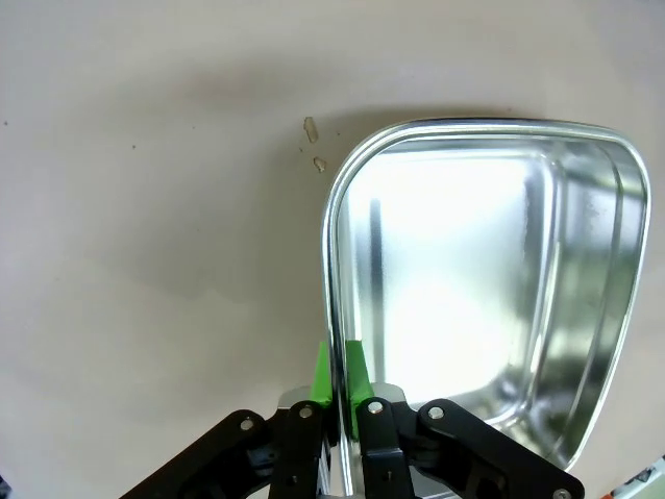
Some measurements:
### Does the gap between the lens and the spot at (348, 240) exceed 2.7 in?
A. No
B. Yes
B. Yes

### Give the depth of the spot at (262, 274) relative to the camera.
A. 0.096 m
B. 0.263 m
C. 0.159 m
C. 0.159 m

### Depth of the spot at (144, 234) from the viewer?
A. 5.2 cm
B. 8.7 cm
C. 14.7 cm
C. 14.7 cm

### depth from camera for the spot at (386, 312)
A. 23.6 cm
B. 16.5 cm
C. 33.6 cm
B. 16.5 cm

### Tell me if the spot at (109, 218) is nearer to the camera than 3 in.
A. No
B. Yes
A. No

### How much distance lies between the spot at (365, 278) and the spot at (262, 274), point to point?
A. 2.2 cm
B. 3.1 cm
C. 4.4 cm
C. 4.4 cm

